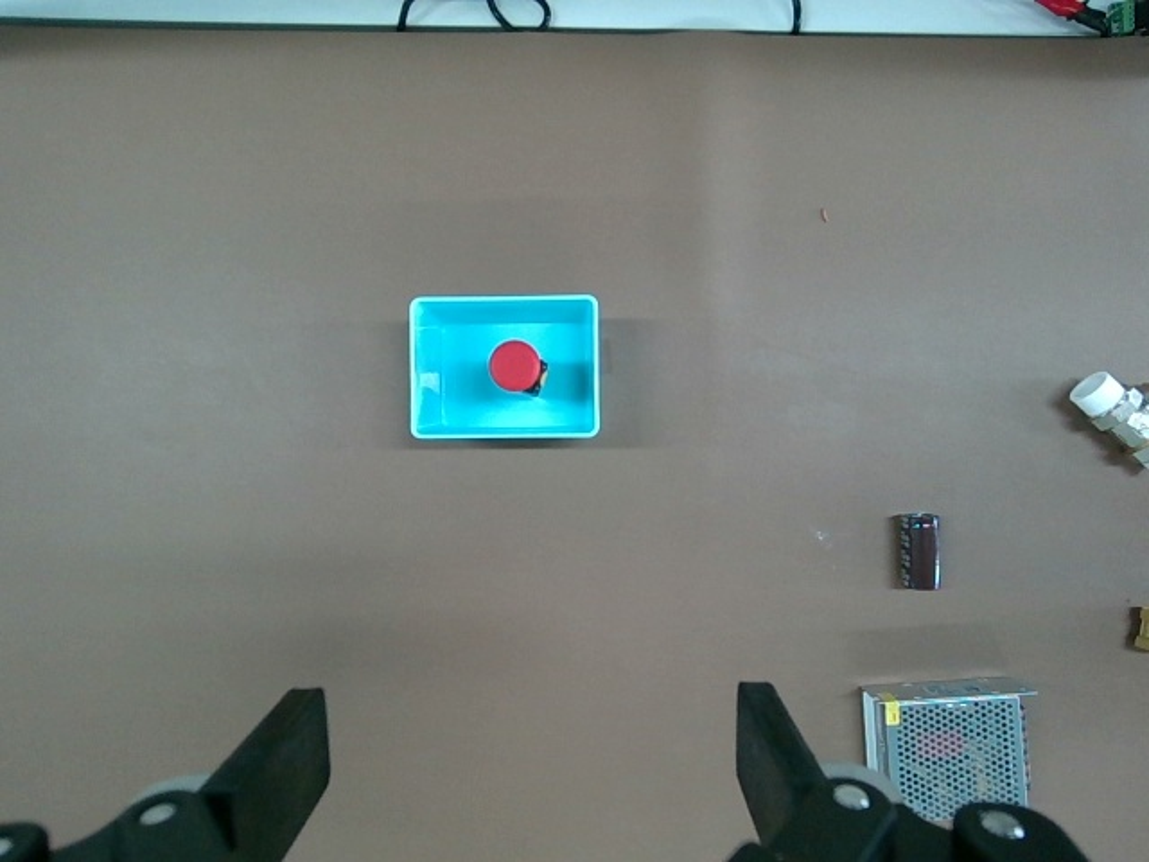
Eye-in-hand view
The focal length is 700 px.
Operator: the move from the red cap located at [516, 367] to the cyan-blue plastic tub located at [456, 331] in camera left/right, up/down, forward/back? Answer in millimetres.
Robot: left 58 millimeters, then up 39 millimeters, then forward 78 millimeters
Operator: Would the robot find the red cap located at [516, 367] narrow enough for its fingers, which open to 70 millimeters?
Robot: yes
